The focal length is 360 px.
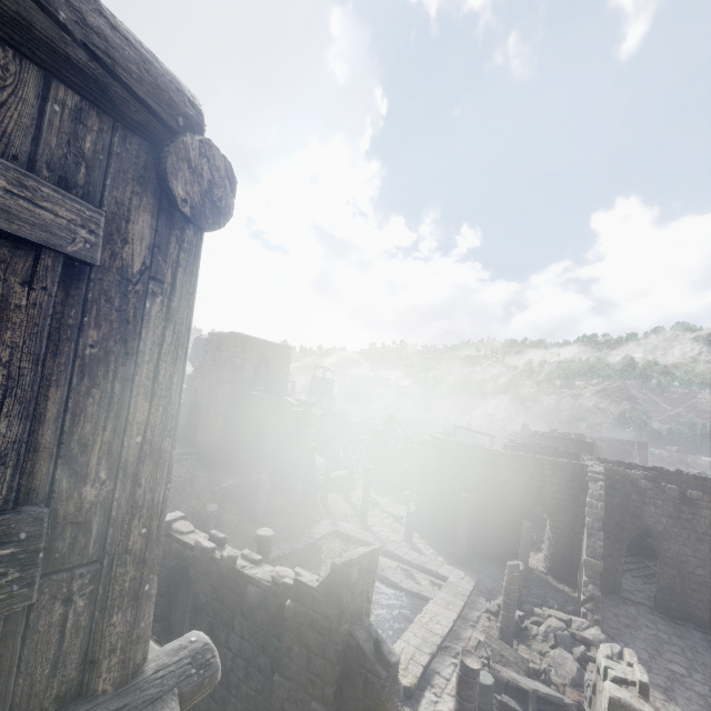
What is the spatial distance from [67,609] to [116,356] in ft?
3.42

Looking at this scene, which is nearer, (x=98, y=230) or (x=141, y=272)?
(x=98, y=230)

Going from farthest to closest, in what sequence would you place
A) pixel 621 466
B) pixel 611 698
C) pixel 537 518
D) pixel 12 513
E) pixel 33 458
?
pixel 537 518 > pixel 621 466 > pixel 611 698 > pixel 33 458 > pixel 12 513

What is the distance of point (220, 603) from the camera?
8.73 m

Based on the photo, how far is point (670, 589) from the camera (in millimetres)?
18875

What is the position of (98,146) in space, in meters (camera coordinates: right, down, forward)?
(-1.05, -0.86, 1.45)

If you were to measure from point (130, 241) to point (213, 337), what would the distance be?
3075 centimetres

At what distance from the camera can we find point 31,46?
49.0 inches

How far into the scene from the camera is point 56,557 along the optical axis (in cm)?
139

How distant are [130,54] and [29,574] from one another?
2.05 meters

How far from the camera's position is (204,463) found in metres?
27.5

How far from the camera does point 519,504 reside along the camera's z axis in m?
23.0

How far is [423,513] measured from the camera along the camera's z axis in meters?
25.7

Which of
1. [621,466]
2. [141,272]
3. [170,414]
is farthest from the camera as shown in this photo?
[621,466]

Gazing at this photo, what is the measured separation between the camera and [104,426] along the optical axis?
1497mm

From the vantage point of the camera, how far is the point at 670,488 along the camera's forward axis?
19391mm

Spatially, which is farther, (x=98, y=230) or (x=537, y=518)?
(x=537, y=518)

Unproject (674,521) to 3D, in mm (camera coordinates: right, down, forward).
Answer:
(17197, 8942, 19141)

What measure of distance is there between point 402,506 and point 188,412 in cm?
2020

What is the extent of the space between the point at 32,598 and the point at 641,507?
2651 centimetres

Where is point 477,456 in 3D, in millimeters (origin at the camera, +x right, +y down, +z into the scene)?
(8480, 7008, 24781)

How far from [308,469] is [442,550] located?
37.2 ft

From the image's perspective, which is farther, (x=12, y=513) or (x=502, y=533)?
(x=502, y=533)
